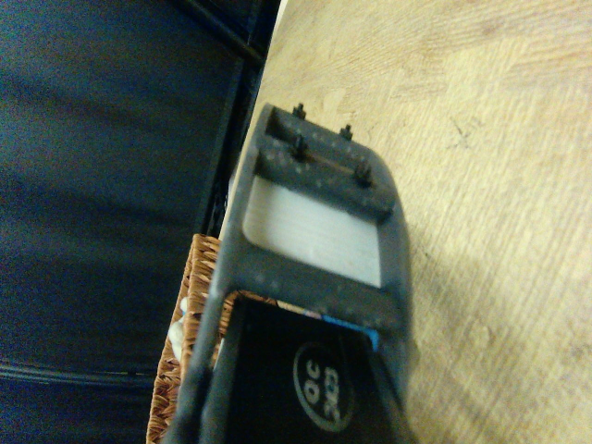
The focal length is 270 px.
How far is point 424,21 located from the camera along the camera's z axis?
0.498ft

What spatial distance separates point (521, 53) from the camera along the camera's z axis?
97mm

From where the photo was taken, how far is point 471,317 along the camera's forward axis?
0.291 ft

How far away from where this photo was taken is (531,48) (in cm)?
9.4

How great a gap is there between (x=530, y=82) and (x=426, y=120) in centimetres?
4.1

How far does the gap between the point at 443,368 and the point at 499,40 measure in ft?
0.416

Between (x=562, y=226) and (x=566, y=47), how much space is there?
0.195 feet

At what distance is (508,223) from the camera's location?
3.38 inches

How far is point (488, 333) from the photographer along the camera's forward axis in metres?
0.083

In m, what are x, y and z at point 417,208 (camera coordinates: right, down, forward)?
(0.063, 0.004, 0.120)

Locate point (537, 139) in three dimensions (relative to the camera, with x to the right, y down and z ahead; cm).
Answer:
(8.5, -2.0, 8.5)

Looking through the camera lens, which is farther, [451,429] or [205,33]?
[205,33]

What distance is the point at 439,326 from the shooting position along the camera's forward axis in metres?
0.097

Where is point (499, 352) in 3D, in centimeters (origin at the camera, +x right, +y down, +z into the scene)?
(6.7, 4.5, 7.9)

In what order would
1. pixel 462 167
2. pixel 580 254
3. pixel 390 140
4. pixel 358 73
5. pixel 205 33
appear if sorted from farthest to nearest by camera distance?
pixel 205 33, pixel 358 73, pixel 390 140, pixel 462 167, pixel 580 254

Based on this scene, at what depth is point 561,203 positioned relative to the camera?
0.247 feet

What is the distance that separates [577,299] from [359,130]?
138mm

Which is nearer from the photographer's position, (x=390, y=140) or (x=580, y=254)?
(x=580, y=254)

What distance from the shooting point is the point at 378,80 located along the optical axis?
17.8 cm

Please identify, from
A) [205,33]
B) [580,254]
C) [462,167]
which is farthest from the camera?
[205,33]

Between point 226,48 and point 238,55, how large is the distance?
0.091 ft

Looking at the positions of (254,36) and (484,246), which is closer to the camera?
(484,246)
